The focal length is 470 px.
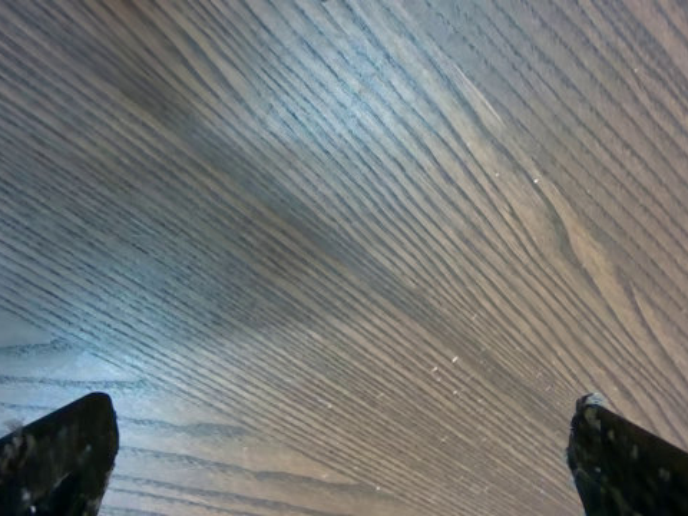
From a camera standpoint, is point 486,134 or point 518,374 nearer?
point 486,134

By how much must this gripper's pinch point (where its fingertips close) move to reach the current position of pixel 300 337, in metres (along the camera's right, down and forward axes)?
(-0.018, -0.002, 0.095)

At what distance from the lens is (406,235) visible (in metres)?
0.185

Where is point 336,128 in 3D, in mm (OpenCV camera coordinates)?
(-3, -45, 162)

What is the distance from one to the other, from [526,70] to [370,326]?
11.7cm

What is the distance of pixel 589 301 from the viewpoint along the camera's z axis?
0.227m

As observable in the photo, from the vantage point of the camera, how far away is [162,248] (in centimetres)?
16.1

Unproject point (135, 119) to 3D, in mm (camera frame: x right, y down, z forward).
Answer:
(-64, -43, 144)

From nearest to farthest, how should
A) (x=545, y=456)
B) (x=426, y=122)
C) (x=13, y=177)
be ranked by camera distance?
(x=13, y=177) < (x=426, y=122) < (x=545, y=456)

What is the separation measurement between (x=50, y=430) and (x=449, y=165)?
150 millimetres

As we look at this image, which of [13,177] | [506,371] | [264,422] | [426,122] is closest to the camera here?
[13,177]

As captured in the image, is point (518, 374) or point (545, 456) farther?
point (545, 456)

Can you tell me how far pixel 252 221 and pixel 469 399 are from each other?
141 mm

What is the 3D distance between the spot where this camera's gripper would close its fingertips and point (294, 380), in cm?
10.5

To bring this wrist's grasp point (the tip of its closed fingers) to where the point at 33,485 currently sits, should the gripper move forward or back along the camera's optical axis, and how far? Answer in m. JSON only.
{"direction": "back", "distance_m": 0.024}

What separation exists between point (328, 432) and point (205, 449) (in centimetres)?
5.4

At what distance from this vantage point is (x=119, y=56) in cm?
13.7

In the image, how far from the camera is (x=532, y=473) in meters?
0.267

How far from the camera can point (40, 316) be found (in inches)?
6.25

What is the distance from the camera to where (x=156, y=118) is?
0.146 meters

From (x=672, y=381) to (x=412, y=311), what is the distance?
0.614ft

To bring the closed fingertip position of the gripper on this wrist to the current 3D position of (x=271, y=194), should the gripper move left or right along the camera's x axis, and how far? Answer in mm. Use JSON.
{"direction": "left", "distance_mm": 26}

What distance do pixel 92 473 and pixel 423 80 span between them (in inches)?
5.86

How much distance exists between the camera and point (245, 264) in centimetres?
17.2

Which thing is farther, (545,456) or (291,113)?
(545,456)

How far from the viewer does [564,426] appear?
258 millimetres

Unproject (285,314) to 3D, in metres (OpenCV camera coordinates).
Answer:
(-0.023, 0.022, 0.184)
